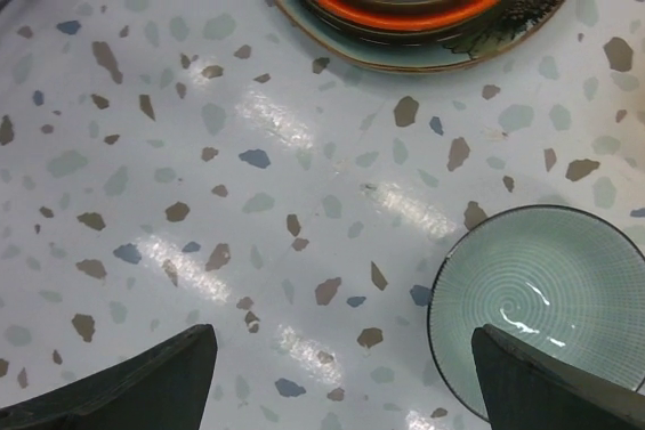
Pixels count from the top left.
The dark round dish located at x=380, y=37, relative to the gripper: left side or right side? Right
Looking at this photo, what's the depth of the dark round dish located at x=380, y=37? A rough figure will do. Approximately 23 centimeters
